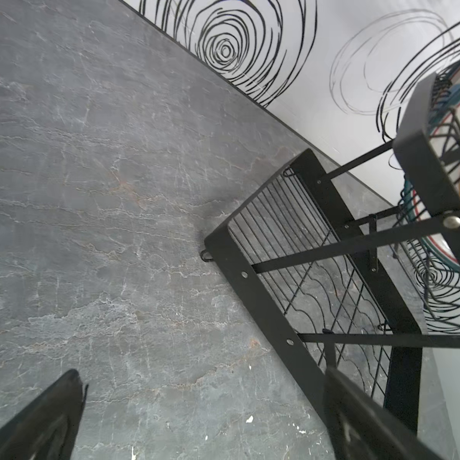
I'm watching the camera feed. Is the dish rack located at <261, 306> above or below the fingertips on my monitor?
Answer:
Above.
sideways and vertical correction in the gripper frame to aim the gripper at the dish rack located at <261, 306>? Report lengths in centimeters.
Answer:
6.9 cm right, then 12.7 cm down.
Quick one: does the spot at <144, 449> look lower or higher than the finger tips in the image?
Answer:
Lower.
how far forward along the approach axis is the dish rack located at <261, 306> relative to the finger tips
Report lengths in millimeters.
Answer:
Approx. 177 mm.
